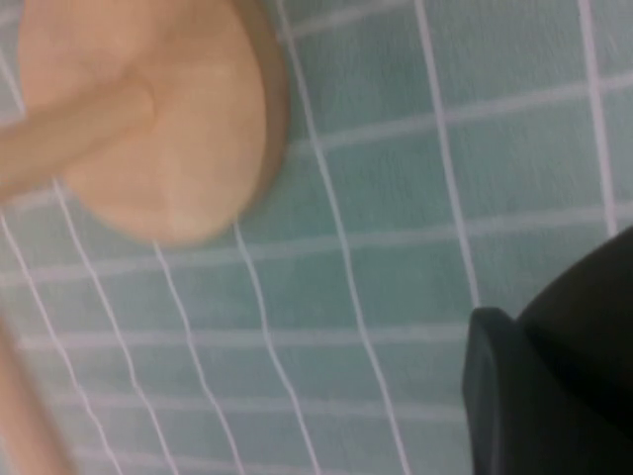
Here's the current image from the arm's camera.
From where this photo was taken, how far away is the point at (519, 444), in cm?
Roughly 6.7 centimetres.
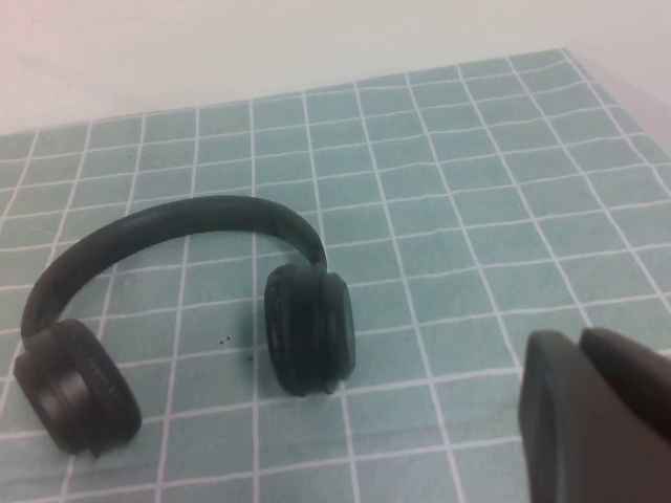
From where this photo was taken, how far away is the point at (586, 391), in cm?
Roughly 8.9 centimetres.
